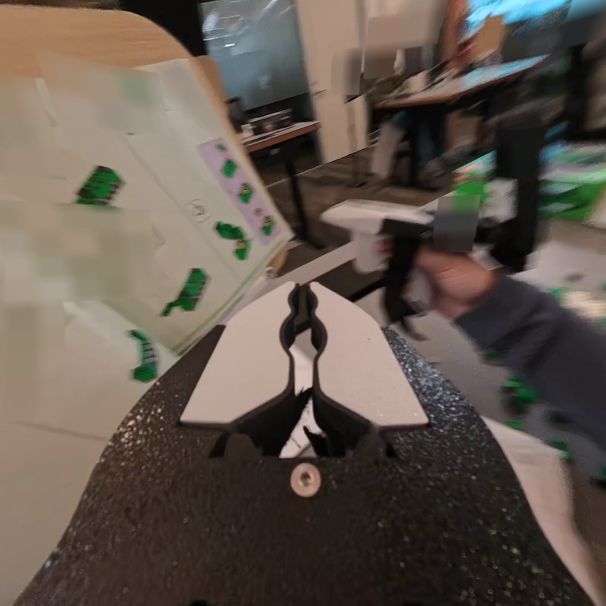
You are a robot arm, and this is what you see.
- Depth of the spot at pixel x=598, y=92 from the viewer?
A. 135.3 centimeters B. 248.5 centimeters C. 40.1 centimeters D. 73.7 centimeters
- A
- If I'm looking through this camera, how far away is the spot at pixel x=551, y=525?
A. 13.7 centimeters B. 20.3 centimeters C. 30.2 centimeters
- B
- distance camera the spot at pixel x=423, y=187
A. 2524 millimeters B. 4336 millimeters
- A
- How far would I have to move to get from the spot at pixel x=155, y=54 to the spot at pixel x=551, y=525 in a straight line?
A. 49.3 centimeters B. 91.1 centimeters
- A
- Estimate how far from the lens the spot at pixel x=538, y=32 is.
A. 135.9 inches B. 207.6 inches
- A
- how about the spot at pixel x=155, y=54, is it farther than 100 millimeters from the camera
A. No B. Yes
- B
